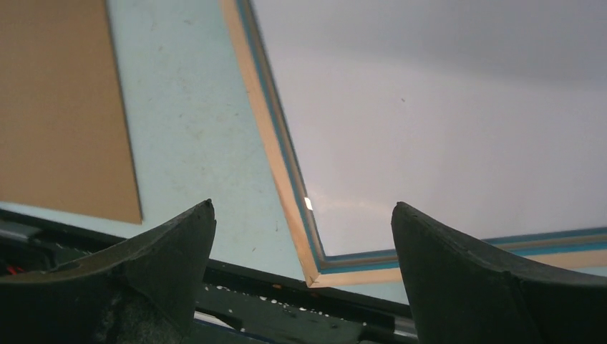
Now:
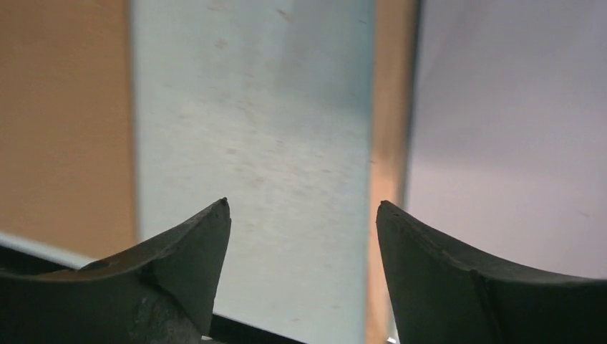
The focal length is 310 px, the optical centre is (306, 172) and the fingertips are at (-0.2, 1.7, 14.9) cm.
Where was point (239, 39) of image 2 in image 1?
[169, 43]
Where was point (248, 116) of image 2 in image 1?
[183, 89]
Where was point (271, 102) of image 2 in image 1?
[194, 77]
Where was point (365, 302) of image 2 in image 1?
[285, 216]
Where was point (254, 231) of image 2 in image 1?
[206, 174]
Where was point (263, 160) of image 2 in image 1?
[199, 117]
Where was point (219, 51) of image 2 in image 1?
[160, 53]
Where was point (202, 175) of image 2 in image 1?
[167, 137]
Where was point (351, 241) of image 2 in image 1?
[268, 166]
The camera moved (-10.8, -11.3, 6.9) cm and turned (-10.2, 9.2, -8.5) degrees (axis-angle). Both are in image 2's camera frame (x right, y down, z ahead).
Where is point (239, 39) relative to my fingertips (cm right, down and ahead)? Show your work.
Match in image 1: (169, 43)
Lens distortion: small
Without the rotation = (169, 43) rotated by (10.2, -9.2, 8.5) degrees = (115, -72)
Disparity in x = 115 - 239 = -124 px
Pixels from centre = 115 - 306 = -191 px
Depth = (focal length * move right - pixels from centre * move ahead) / disparity = (310 * (-10.8) - (-191) * 6.9) / (-124) = (-3348 - (-1317.9)) / (-124) = -2030.1 / (-124) = 16.4 cm
Right of the camera = (x - centre x) * depth / focal length = (239 - 306) * 16.4 / 310 = -3.5 cm
Down from the camera = (y - centre y) * depth / focal length = (39 - 172) * 16.4 / 310 = -7.0 cm
From the fingertips = (right, down, depth) - fingertips = (-3.5, -7.0, 16.4) - (-0.2, 1.7, 14.9) = (-3.3, -8.7, 1.5) cm
Is that point where the fingertips would close? no
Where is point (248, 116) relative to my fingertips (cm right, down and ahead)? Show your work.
Match in image 1: (183, 89)
Lens distortion: small
Without the rotation = (183, 89) rotated by (10.2, -9.2, 8.5) degrees = (129, -9)
Disparity in y = -9 - 116 = -125 px
Pixels from centre = -9 - 172 = -181 px
Depth = (focal length * move down - pixels from centre * move ahead) / disparity = (310 * (-11.3) - (-181) * 6.9) / (-125) = (-3503 - (-1248.9)) / (-125) = -2254.1 / (-125) = 18.0 cm
Right of the camera = (x - centre x) * depth / focal length = (248 - 306) * 18.0 / 310 = -3.4 cm
Down from the camera = (y - centre y) * depth / focal length = (116 - 172) * 18.0 / 310 = -3.3 cm
From the fingertips = (right, down, depth) - fingertips = (-3.4, -3.3, 18.0) - (-0.2, 1.7, 14.9) = (-3.2, -5.0, 3.1) cm
Is that point where the fingertips would close? no
